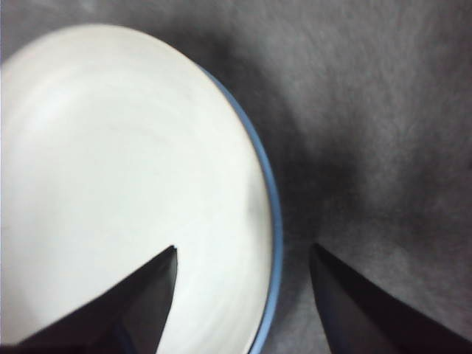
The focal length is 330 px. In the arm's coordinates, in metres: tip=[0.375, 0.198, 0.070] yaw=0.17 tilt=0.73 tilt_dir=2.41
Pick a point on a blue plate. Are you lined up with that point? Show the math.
Blue plate: pixel (274, 222)
Going straight down, the gripper lands at: (263, 254)
Offset right in the image ≈ 0.007 m
Offset up in the image ≈ 0.013 m
Image right, in the arm's axes = (cos(yaw), sin(yaw)) = (cos(0.17), sin(0.17)) = (0.986, 0.169)
Image up, in the arm's axes = (-sin(yaw), cos(yaw)) = (-0.169, 0.986)
Move = offset right × image right + offset up × image up = 0.007 × (0.986, 0.169) + 0.013 × (-0.169, 0.986) = (0.005, 0.014) m
New position = tip + move = (0.375, 0.198) + (0.005, 0.014) = (0.380, 0.212) m
Length of the move = √(0.005² + 0.014²) = 0.015 m
Lined up (within 0.02 m)? 0.015 < 0.02, so yes
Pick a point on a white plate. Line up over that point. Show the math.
White plate: pixel (126, 178)
Going straight down, the gripper lands at: (263, 254)
Offset right in the image ≈ -0.087 m
Offset up in the image ≈ 0.038 m
Image right, in the arm's axes = (cos(yaw), sin(yaw)) = (cos(0.17), sin(0.17)) = (0.986, 0.169)
Image up, in the arm's axes = (-sin(yaw), cos(yaw)) = (-0.169, 0.986)
Move = offset right × image right + offset up × image up = -0.087 × (0.986, 0.169) + 0.038 × (-0.169, 0.986) = (-0.092, 0.023) m
New position = tip + move = (0.375, 0.198) + (-0.092, 0.023) = (0.283, 0.221) m
Length of the move = √((-0.092)² + 0.023²) = 0.095 m
Lined up before moving (within 0.02 m)? 0.095 ≥ 0.02, so no
